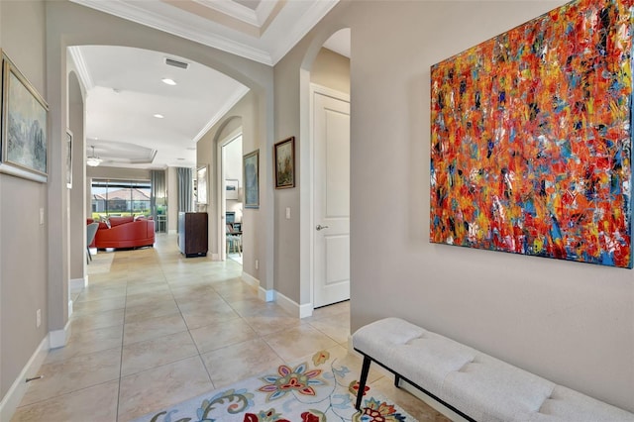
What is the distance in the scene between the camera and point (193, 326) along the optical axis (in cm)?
271

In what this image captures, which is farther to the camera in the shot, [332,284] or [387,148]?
[332,284]

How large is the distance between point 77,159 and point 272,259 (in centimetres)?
320

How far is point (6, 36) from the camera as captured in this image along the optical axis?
158 cm

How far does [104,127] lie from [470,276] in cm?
732

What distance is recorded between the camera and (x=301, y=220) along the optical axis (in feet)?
9.50

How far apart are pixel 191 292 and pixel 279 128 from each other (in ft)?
7.86

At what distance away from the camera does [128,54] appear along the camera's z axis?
10.7 feet

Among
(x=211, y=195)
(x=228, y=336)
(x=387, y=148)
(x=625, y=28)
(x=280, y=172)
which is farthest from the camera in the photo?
(x=211, y=195)

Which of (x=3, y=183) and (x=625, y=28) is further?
(x=3, y=183)

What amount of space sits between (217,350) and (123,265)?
421cm

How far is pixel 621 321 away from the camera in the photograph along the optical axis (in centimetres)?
102

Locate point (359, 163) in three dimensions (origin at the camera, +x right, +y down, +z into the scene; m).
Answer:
(0.31, -0.34, 2.10)

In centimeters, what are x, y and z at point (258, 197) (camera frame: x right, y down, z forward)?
(-78, -18, 379)

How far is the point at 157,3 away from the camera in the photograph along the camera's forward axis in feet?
7.90

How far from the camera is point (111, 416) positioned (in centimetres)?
155

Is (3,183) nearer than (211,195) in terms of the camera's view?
Yes

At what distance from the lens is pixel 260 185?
3521 millimetres

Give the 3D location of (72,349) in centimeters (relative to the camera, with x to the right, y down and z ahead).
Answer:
(-193, 109, 226)

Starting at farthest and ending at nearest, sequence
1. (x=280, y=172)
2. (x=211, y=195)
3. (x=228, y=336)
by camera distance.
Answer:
(x=211, y=195)
(x=280, y=172)
(x=228, y=336)

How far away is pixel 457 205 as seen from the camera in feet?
4.80

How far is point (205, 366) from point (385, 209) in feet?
5.50

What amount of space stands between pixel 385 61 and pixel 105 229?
7.66 metres
